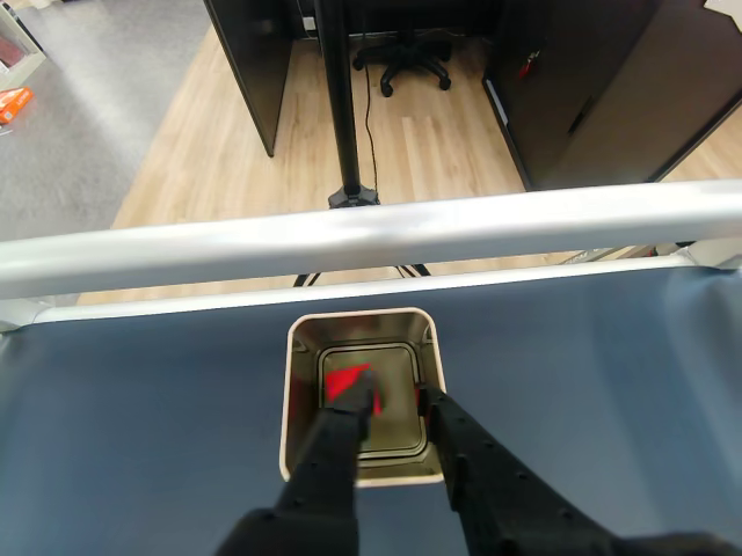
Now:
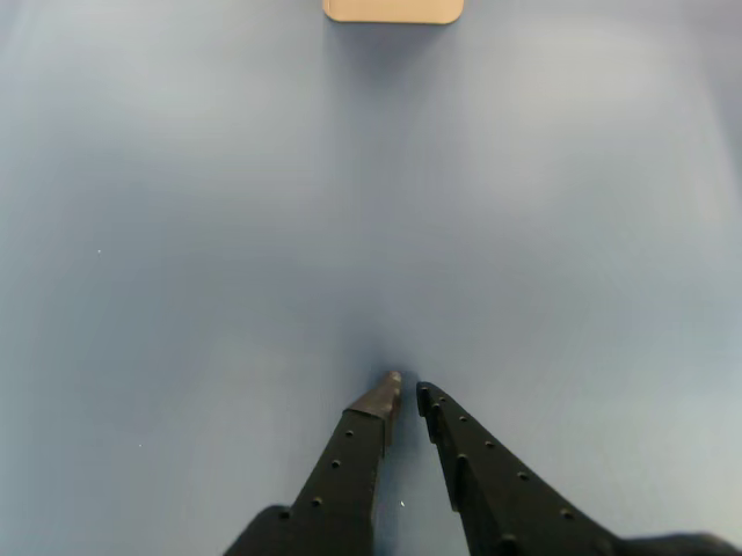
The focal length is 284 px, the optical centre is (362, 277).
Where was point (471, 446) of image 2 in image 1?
on the gripper
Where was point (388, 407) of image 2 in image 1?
on the gripper
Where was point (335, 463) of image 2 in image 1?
on the gripper
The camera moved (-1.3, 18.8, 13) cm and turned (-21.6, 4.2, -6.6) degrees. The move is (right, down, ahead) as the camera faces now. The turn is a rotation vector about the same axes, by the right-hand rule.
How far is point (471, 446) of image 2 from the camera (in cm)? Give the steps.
Match in image 1: it moves with the camera, so can't triangulate
Depth by eye ≈ 8.2 cm
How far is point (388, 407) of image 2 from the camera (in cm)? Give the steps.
Match in image 1: it moves with the camera, so can't triangulate
Depth by eye ≈ 10.2 cm
